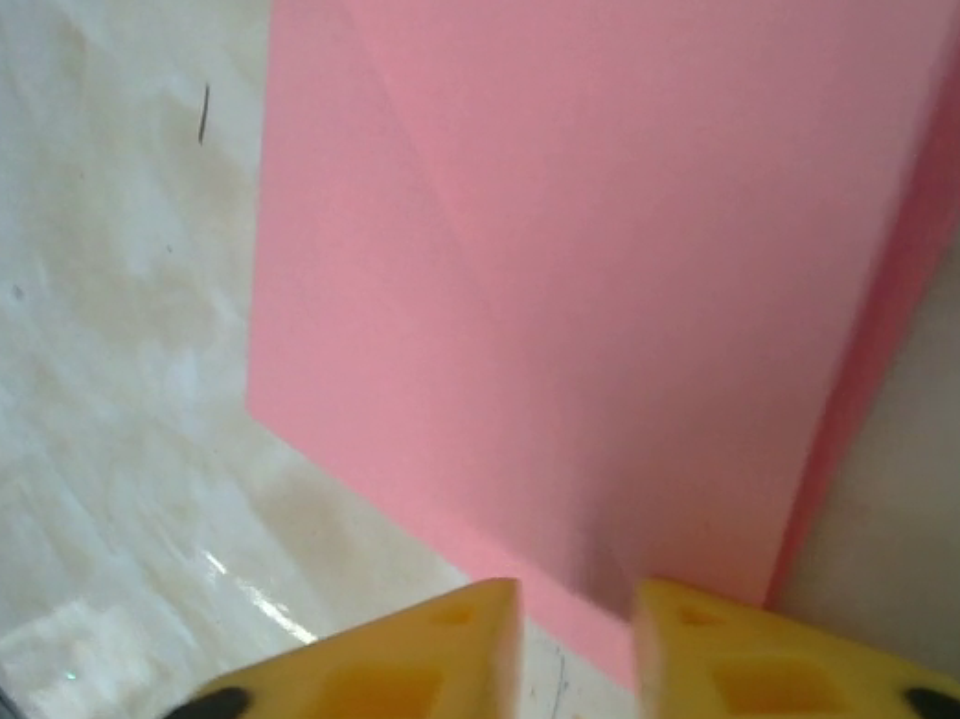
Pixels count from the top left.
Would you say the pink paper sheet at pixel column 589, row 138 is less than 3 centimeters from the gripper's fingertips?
No
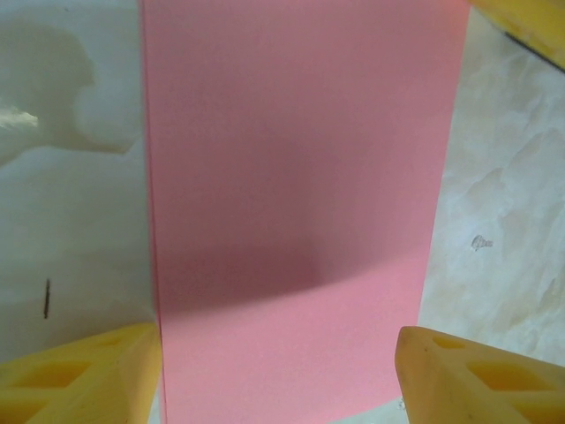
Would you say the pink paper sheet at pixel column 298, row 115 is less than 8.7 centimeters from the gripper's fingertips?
Yes
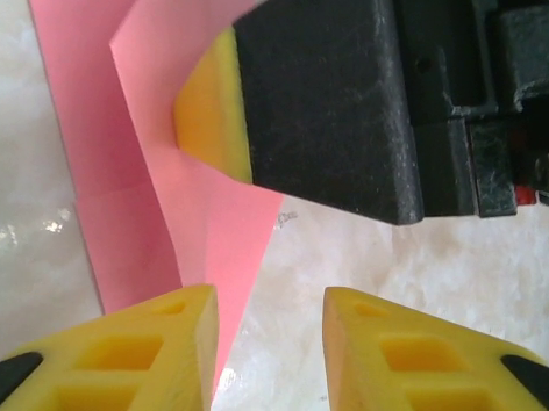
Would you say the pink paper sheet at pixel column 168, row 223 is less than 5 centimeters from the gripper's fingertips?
No
